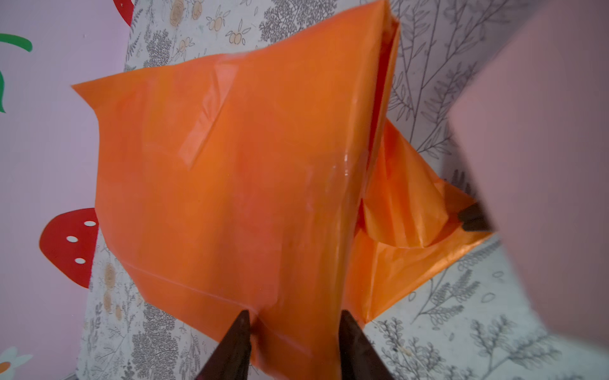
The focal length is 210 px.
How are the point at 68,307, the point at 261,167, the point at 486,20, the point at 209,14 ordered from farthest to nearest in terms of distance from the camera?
the point at 68,307 > the point at 209,14 > the point at 486,20 > the point at 261,167

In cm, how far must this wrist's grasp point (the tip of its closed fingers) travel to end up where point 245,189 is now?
5.9

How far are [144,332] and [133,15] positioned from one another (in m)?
0.41

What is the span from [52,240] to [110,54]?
0.898ft

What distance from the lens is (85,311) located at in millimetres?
378

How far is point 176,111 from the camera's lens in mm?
122

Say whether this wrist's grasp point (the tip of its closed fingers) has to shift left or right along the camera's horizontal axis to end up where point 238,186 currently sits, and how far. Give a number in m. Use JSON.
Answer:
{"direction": "left", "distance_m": 0.028}

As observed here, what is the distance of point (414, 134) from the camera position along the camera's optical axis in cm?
13.0

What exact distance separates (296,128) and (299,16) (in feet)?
0.47

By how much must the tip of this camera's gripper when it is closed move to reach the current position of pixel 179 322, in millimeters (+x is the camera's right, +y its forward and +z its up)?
(-136, 151, -84)

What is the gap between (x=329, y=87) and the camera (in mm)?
73

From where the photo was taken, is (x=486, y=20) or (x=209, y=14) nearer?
(x=486, y=20)

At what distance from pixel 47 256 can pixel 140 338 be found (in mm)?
190

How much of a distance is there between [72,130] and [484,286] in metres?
0.48

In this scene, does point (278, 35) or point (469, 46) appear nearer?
point (469, 46)

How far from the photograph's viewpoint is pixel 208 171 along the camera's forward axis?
11.2cm

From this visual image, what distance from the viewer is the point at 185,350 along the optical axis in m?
0.24

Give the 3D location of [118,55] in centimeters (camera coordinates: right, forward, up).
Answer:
(-27.3, 32.6, 20.4)

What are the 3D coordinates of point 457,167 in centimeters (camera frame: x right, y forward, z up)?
(9.0, 12.0, 1.6)

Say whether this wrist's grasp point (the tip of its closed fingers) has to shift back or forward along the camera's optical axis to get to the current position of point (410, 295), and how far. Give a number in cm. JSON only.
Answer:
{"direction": "forward", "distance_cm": 3.6}

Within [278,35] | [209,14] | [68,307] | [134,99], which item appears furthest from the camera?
[68,307]

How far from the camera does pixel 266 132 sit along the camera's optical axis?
0.09 m

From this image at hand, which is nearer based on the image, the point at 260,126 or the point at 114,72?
the point at 260,126

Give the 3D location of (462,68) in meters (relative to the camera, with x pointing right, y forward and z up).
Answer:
(0.093, 0.119, 0.067)

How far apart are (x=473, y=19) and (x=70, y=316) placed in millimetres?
605

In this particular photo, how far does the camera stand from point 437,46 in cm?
12.5

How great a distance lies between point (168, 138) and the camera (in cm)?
12.4
